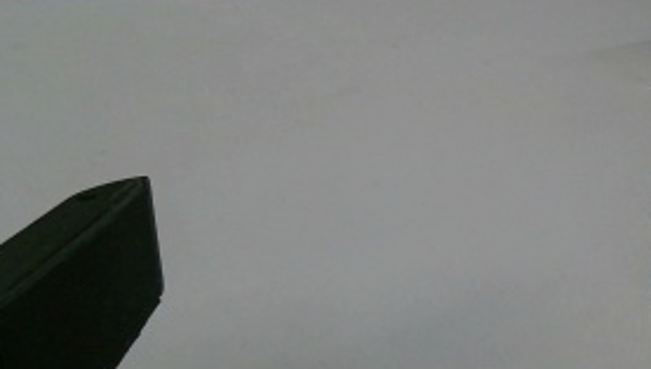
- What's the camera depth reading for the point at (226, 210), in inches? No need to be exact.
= 9
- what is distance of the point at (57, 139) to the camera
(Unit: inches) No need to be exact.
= 10
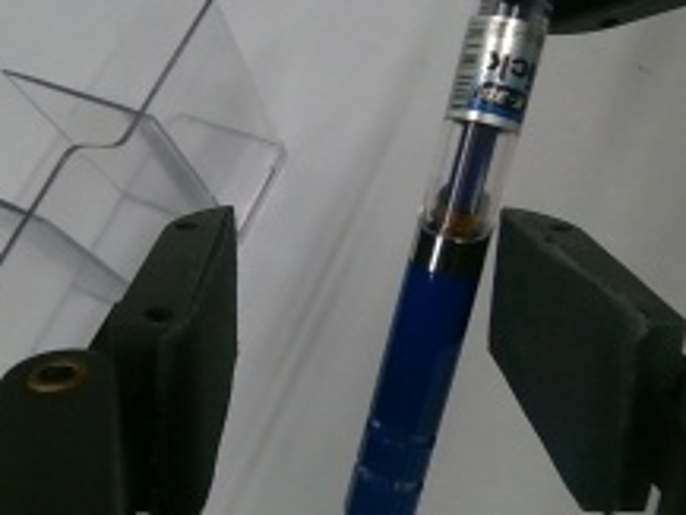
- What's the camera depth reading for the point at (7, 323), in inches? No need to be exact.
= 6
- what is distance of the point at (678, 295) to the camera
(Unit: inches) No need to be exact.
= 9
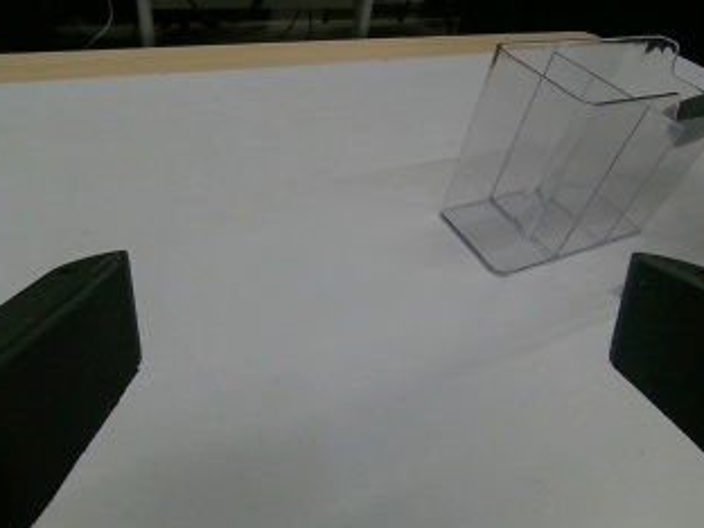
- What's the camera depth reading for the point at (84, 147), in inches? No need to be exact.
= 12
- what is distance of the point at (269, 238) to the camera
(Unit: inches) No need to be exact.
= 10
